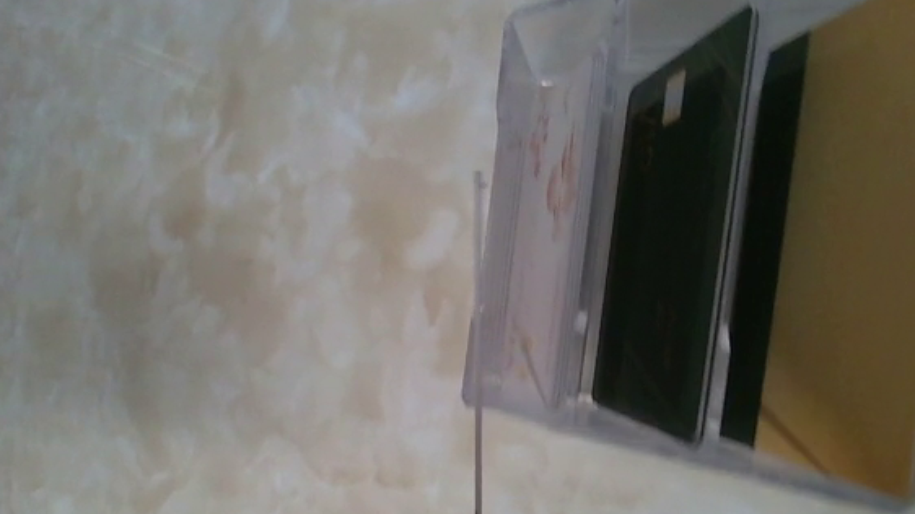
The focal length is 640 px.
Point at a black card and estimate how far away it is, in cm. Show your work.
Pixel: (682, 132)
Opposite edges: (644, 423), (694, 46)
Size in pixels = sqrt((694 - 644)**2 + (423 - 46)**2) = 380 px
Real size ~ 8.2 cm
Distance from the camera = focal length * real size / size in pixels = 640 * 8.2 / 380 = 13.8 cm
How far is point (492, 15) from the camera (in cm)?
22.0
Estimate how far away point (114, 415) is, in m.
0.343
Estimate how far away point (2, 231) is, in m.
0.421
